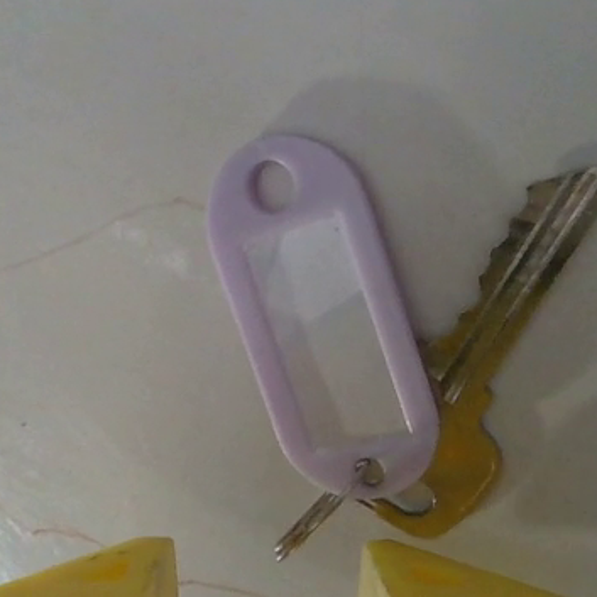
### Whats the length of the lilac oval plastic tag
5.0cm

